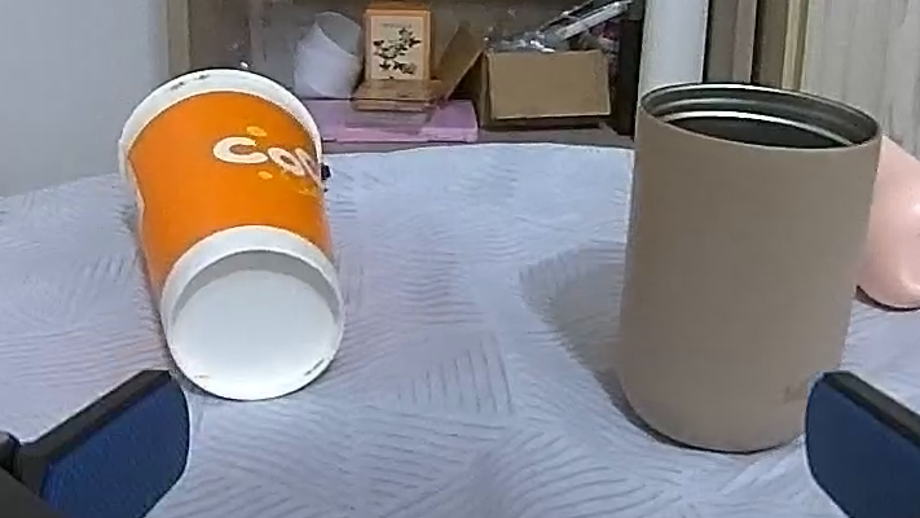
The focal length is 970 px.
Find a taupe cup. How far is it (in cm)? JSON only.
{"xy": [751, 181], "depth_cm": 26.2}
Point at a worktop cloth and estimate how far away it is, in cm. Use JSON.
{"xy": [463, 479], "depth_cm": 27.6}
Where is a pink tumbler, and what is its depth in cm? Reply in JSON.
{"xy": [916, 246], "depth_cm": 37.7}
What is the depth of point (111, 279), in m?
0.390
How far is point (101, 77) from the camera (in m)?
1.150
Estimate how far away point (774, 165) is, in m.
0.259
